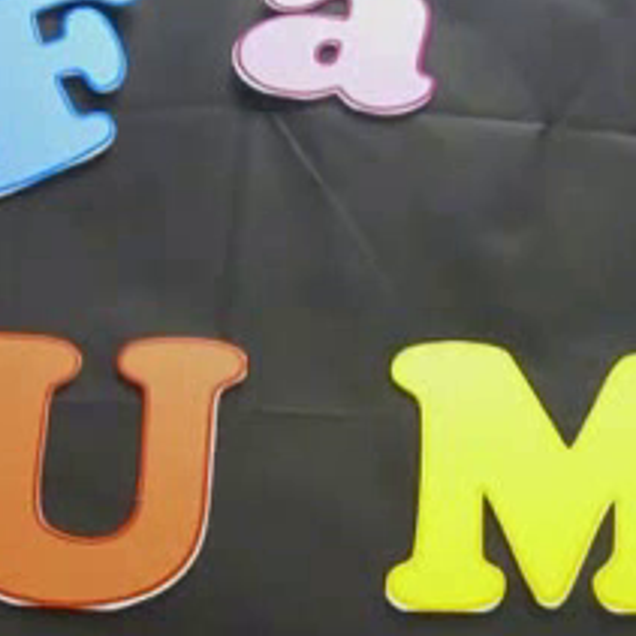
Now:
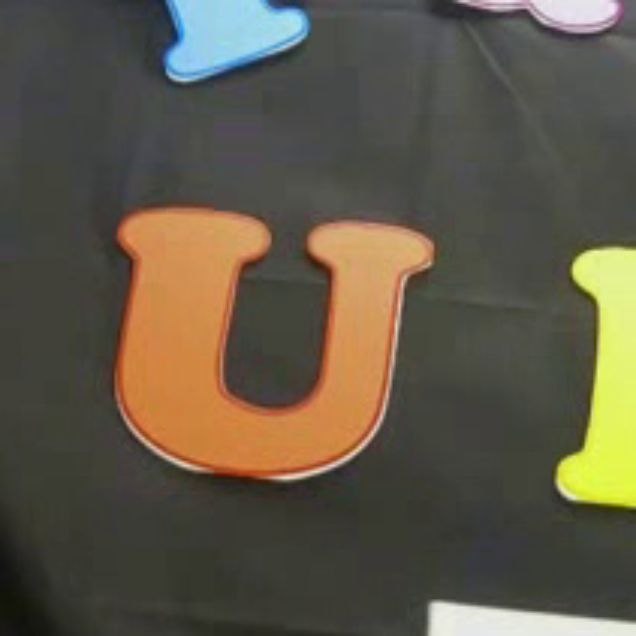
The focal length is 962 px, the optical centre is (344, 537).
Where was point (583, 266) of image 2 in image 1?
[402, 364]
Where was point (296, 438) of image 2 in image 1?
[117, 566]
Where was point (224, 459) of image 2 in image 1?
[46, 592]
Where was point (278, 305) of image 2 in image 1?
[93, 429]
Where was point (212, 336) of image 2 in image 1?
[28, 465]
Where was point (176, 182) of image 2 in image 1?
out of view
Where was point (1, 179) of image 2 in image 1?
out of view
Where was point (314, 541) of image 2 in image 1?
out of view
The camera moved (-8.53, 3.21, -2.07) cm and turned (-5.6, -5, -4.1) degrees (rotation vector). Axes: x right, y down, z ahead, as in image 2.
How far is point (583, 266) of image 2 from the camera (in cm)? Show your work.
Same point in image 1: (402, 364)
Lens distortion: too large to triangulate
Estimated depth ≈ 87.9 cm
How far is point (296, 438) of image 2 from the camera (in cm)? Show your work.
Same point in image 1: (117, 566)
Lens distortion: too large to triangulate
Estimated depth ≈ 86.9 cm
